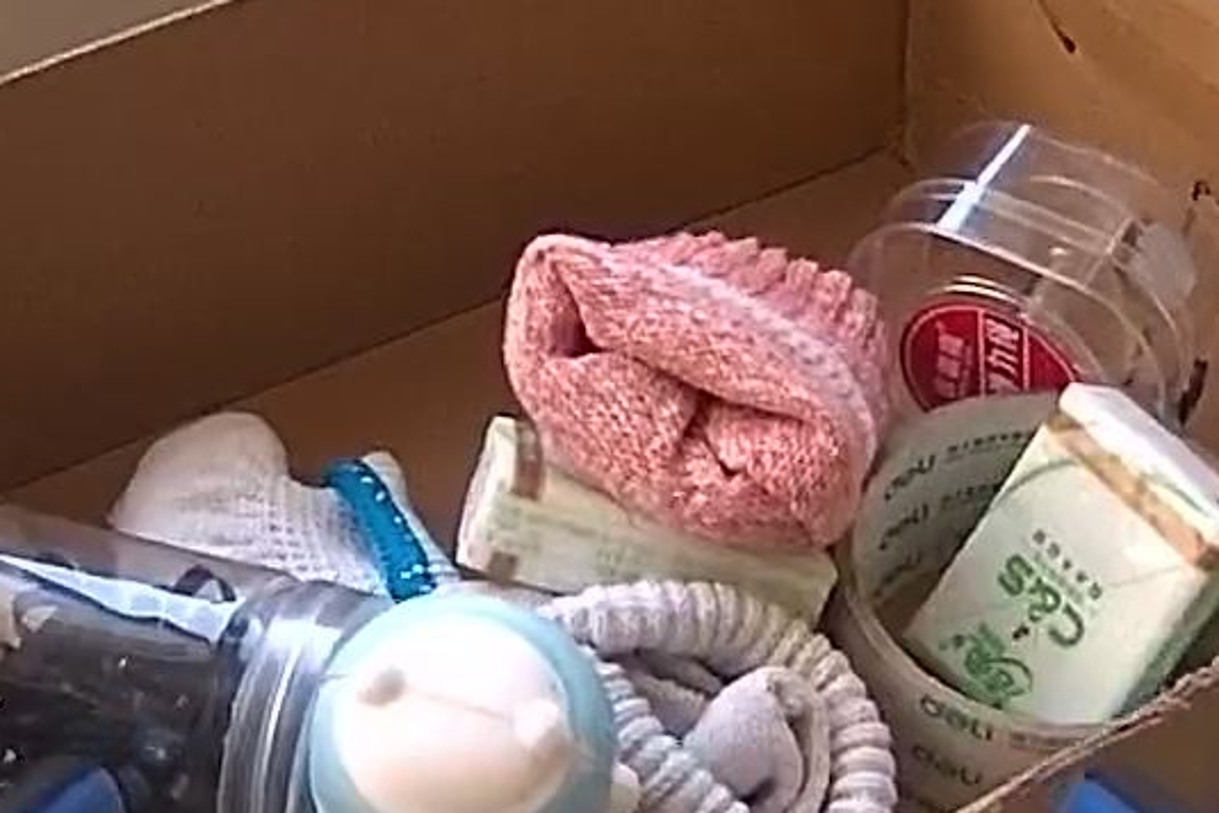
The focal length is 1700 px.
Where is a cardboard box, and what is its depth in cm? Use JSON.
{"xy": [288, 194], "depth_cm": 36.7}
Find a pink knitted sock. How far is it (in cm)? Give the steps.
Position in the image: (705, 379)
Endpoints: (503, 348), (878, 416)
Size in pixels = √((878 − 503)² + (416 − 348)²) = 381 px
True size ≈ 6.4 cm
Depth = focal length × true size ÷ size in pixels = 1700 × 6.4 ÷ 381 = 28.6 cm
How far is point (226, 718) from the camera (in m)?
0.252
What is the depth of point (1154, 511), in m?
0.292
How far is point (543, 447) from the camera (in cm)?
29.3
